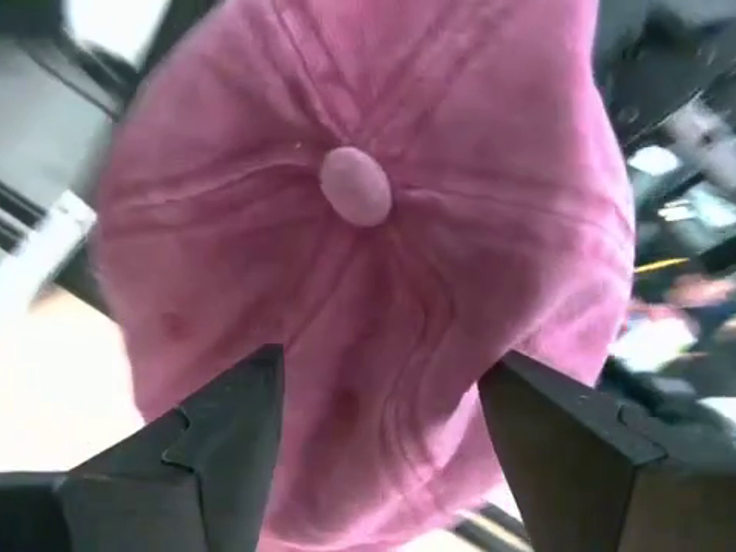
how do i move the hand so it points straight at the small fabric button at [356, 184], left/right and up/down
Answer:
left: 0.8 cm, up: 3.8 cm
